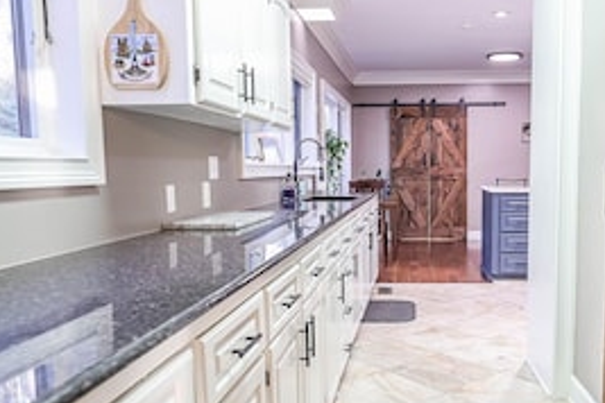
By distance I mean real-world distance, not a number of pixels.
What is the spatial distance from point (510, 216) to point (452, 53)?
2.67 m

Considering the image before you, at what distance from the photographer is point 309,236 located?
209cm

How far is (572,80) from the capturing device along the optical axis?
244 cm

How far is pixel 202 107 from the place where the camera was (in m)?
2.07

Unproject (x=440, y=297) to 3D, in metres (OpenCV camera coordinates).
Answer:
(1.25, 0.86, 4.88)

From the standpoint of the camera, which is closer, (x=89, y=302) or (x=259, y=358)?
(x=89, y=302)

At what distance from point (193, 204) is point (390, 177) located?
6.37 meters

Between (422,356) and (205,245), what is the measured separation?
1974 mm

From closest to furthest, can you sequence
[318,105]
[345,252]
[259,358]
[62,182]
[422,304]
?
[259,358] → [62,182] → [345,252] → [422,304] → [318,105]

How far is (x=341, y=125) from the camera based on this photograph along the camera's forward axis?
7696 mm

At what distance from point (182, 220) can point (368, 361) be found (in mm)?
1531

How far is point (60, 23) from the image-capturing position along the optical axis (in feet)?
6.05

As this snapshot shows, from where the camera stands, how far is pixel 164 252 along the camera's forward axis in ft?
5.75

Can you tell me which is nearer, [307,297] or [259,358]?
[259,358]

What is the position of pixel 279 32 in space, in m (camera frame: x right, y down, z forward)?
(-0.09, -0.89, 3.12)

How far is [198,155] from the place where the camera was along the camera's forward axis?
2.69 meters

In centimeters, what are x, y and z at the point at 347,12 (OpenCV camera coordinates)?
(47, -174, 534)

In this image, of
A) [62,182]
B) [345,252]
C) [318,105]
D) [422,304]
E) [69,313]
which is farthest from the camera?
[318,105]

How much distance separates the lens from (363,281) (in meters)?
4.14

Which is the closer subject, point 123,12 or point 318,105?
point 123,12

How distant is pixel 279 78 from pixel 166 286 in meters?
2.09

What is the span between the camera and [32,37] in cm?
181

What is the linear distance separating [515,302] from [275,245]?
3435 mm
